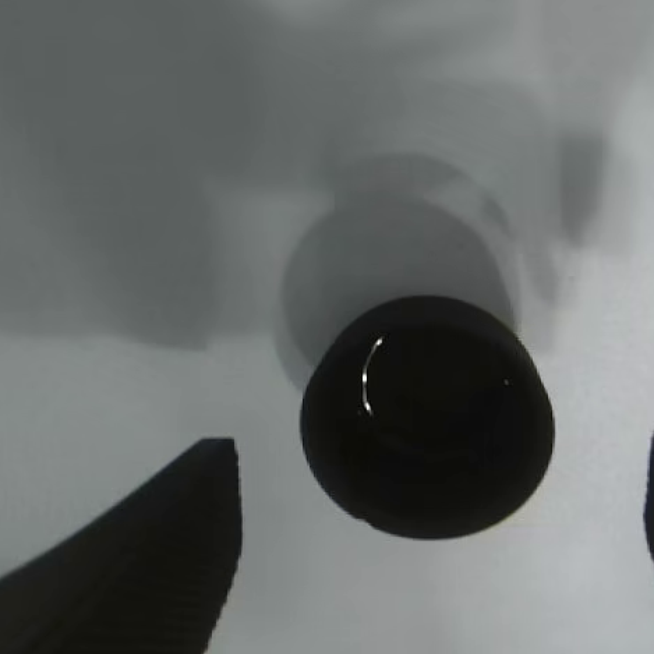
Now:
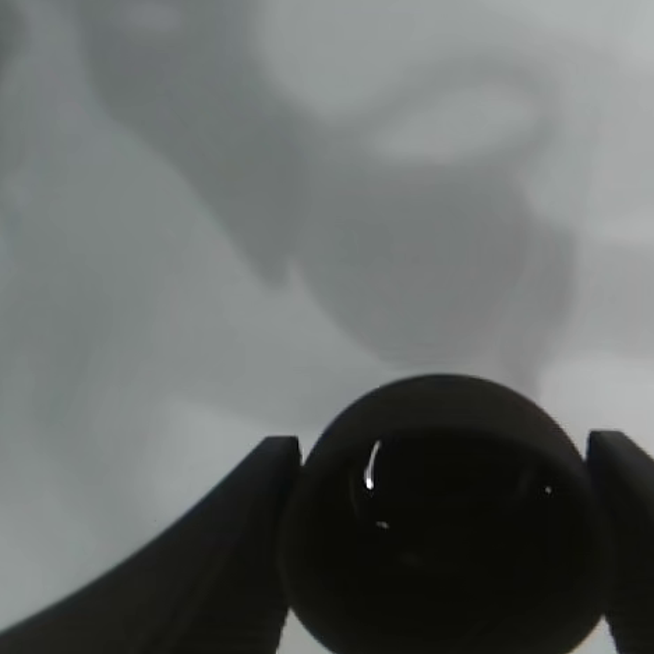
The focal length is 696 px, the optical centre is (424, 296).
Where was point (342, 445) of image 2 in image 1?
on the gripper
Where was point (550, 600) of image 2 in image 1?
on the gripper
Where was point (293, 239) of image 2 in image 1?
out of view
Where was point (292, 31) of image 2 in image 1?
out of view
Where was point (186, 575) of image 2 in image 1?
on the gripper
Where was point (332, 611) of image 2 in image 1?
on the gripper
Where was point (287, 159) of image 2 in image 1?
out of view
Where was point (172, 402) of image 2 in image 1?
out of view
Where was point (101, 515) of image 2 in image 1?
out of view
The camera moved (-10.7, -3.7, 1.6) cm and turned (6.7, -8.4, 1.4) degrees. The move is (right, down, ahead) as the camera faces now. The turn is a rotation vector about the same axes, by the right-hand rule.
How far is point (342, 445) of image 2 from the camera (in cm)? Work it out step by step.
Match in image 1: it moves with the camera, so can't triangulate
Depth ≈ 11.4 cm
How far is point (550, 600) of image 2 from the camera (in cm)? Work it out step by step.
Match in image 1: it moves with the camera, so can't triangulate
Depth ≈ 12.0 cm
